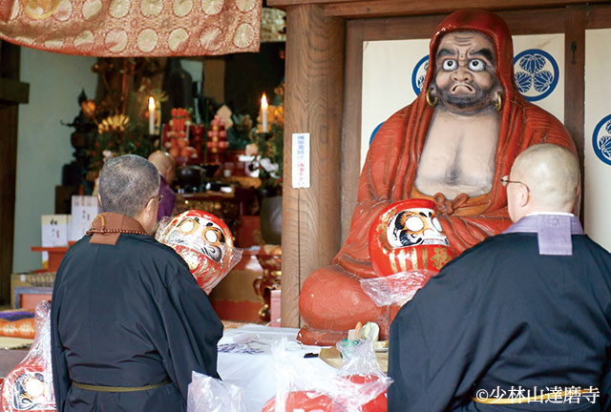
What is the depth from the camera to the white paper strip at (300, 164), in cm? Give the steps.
Edge pixels: (301, 132), (300, 188)
Actual size across the view ≈ 28.9 cm
Apparent size = √((301 - 300)² + (188 - 132)²) = 56 px
Focal length ≈ 730 px
Distance = focal length × actual size / apparent size = 730 × 28.9 / 56 = 376.7 cm
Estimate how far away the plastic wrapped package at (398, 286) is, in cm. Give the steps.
Edge pixels: (360, 286), (437, 272)
Actual size across the view ≈ 25.1 cm
Apparent size = √((437 - 360)² + (286 - 272)²) = 78 px
Distance = focal length × actual size / apparent size = 730 × 25.1 / 78 = 234.9 cm
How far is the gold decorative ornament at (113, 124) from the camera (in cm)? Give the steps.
Edge pixels: (97, 124), (129, 123)
Actual size across the view ≈ 31.8 cm
Apparent size = √((129 - 97)² + (124 - 123)²) = 32 px
Distance = focal length × actual size / apparent size = 730 × 31.8 / 32 = 725.4 cm
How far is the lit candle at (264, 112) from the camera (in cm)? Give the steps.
Edge pixels: (264, 93), (264, 132)
Actual size across the view ≈ 30.7 cm
Apparent size = 132 - 93 = 39 px
Distance = focal length × actual size / apparent size = 730 × 30.7 / 39 = 574.6 cm
